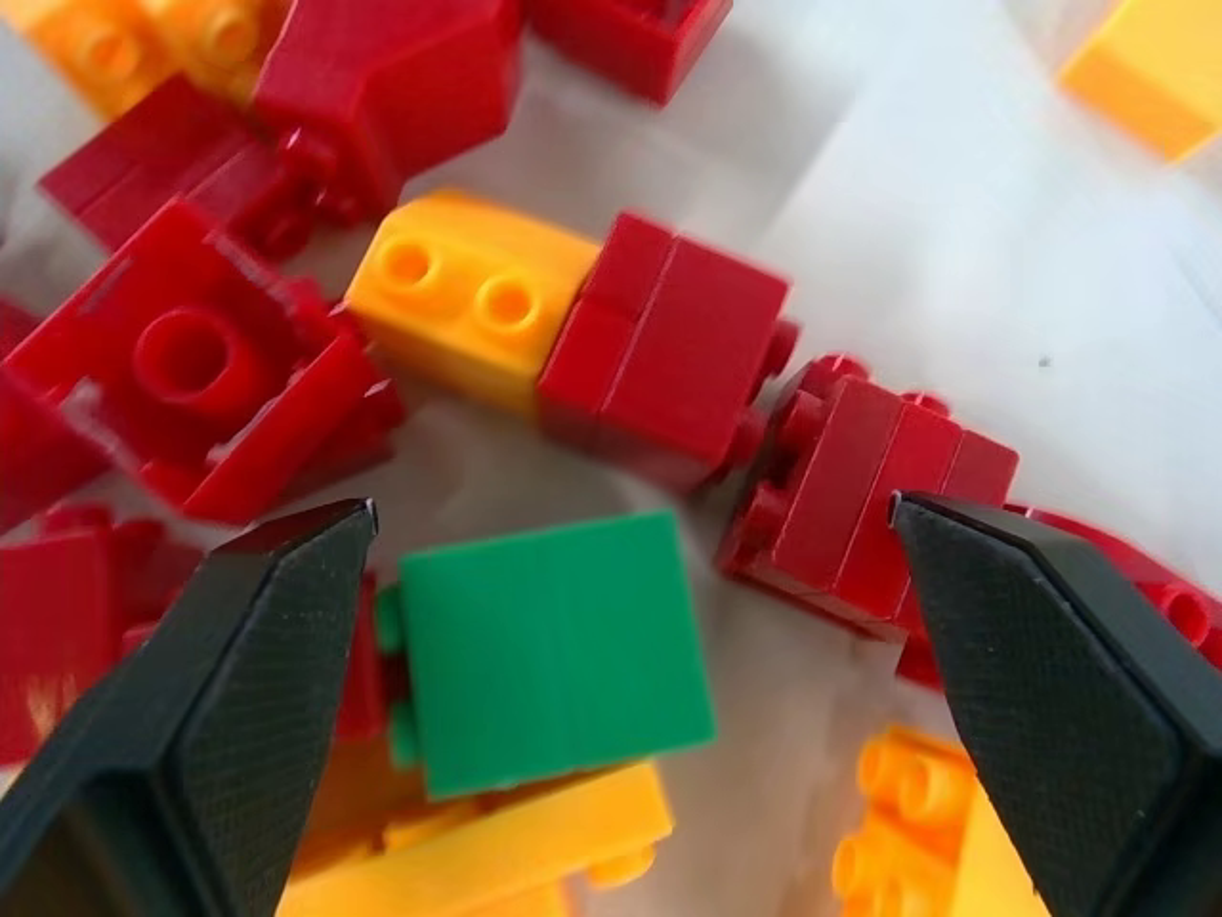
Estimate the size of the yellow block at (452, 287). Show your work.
Actual size ≈ 2.8 cm
Opposite edges: (367, 253), (559, 330)
Size in pixels = √((559 - 367)² + (330 - 253)²) = 207 px
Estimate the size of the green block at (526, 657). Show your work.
Actual size ≈ 3.6 cm
Opposite edges: (413, 678), (695, 628)
Size in pixels = √((695 - 413)² + (678 - 628)²) = 286 px
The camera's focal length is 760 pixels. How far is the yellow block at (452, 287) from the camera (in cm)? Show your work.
Distance = focal length · actual size / size in pixels = 760 · 2.8 / 207 = 10.3 cm
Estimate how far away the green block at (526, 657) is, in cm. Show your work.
Distance = focal length · actual size / size in pixels = 760 · 3.6 / 286 = 9.6 cm
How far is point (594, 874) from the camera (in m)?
0.101
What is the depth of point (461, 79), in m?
0.112
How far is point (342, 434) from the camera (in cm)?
11.1
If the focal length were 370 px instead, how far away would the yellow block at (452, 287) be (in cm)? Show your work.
Distance = focal length · actual size / size in pixels = 370 · 2.8 / 207 = 5.0 cm
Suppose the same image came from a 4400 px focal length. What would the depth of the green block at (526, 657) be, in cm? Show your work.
Distance = focal length · actual size / size in pixels = 4400 · 3.6 / 286 = 55.4 cm
